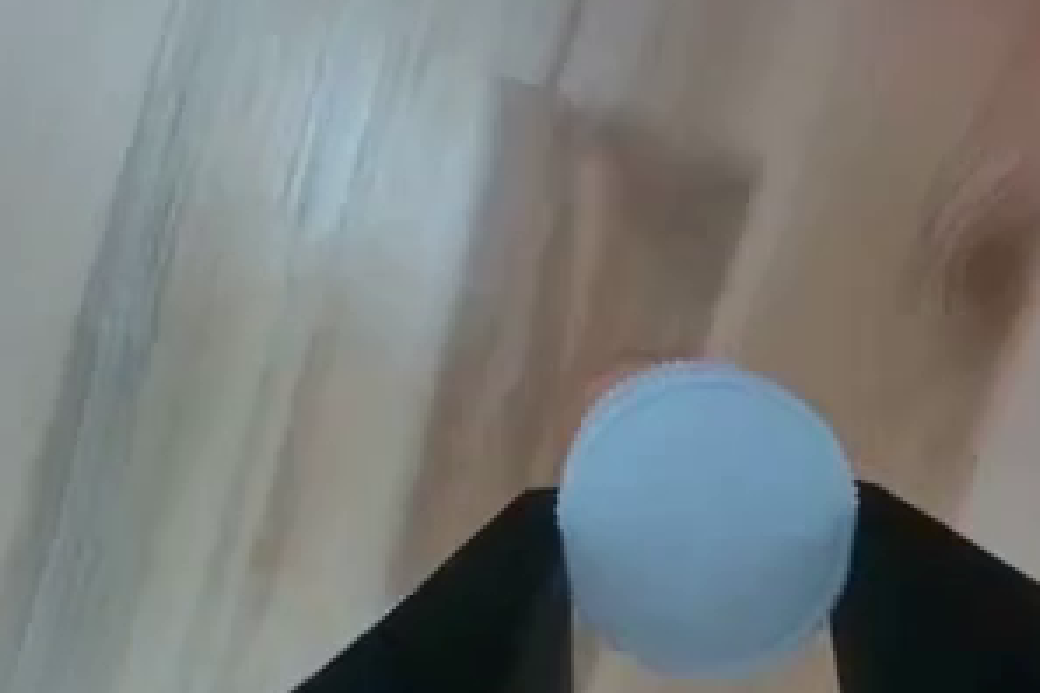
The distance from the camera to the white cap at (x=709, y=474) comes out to 9.0 centimeters.
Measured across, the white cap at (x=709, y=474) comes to 2.4 centimeters.
